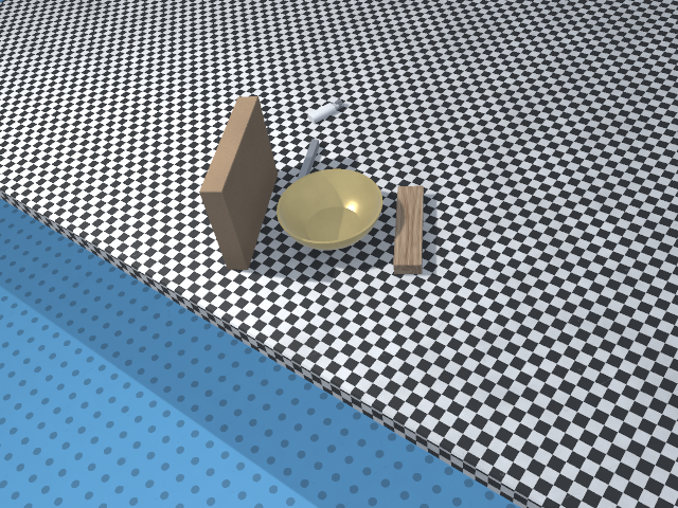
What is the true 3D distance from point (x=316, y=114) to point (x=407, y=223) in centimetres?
approx. 25.9 cm
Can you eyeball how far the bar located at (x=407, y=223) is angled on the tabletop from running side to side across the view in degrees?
approx. 85 degrees
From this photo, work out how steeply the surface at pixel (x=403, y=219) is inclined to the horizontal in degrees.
approx. 0 degrees
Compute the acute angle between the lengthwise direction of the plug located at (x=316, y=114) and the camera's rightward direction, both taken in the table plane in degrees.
approx. 35 degrees
